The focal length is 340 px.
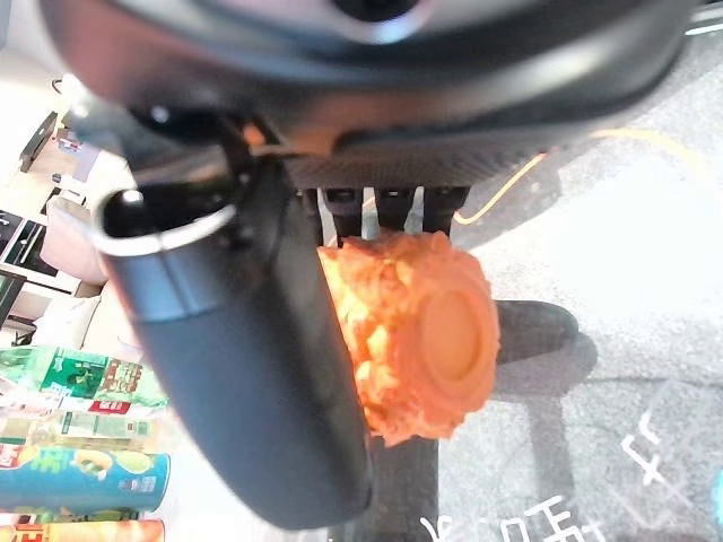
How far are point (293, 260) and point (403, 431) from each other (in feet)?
0.235

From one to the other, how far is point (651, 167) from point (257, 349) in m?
0.192

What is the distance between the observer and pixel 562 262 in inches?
6.86

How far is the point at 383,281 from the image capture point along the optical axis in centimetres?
11.0

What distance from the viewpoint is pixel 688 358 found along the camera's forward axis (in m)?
0.124

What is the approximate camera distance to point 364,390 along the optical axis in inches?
4.02

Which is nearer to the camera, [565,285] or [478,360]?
[478,360]

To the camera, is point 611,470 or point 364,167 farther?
point 611,470

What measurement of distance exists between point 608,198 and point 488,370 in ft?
0.376

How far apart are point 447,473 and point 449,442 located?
1.6cm

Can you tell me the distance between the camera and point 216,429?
6.7 cm

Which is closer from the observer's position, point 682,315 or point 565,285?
point 682,315

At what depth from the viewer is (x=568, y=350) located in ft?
0.514

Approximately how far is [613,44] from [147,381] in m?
0.546

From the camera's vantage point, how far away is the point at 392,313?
105 millimetres

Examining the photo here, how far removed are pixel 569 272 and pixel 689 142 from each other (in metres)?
0.073

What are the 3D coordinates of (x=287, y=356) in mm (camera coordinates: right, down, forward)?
(-13, 14, 64)

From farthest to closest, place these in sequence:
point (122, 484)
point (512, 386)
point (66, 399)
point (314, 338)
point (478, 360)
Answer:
point (66, 399), point (122, 484), point (512, 386), point (478, 360), point (314, 338)

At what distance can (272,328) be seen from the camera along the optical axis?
2.40 inches

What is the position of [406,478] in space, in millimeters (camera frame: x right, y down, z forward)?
(29, 118, 204)

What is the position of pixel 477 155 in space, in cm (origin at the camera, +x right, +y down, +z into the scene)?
(2.3, -2.4, 6.5)

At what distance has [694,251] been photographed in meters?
0.134

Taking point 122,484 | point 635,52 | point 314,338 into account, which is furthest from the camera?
point 122,484
